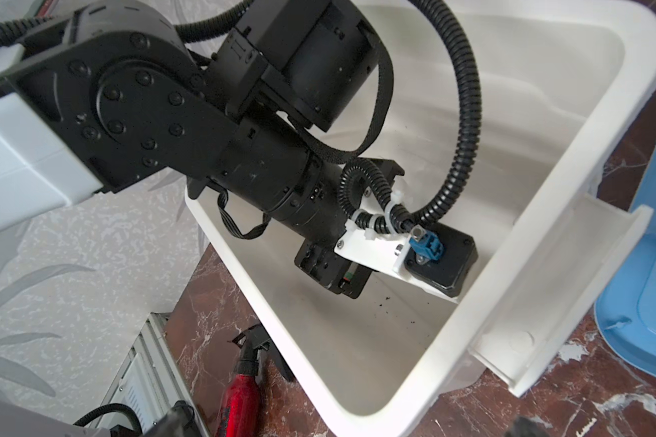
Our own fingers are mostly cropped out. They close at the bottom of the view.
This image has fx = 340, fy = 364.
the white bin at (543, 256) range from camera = 157 millimeters
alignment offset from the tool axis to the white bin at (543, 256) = right 96 millimeters / up 9 millimeters
